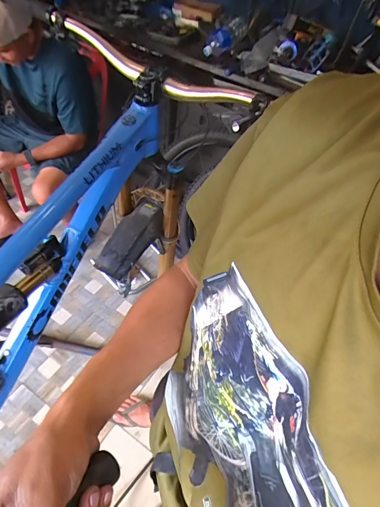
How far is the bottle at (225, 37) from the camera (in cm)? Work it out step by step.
Endpoints: (203, 54), (246, 22)
Physical size ≈ 21.6 cm
Apparent size = √((246 − 203)² + (54 − 22)²) = 54 px
Focal length ≈ 340 px
Distance from the camera = focal length × physical size ÷ apparent size = 340 × 21.6 ÷ 54 = 136.0 cm
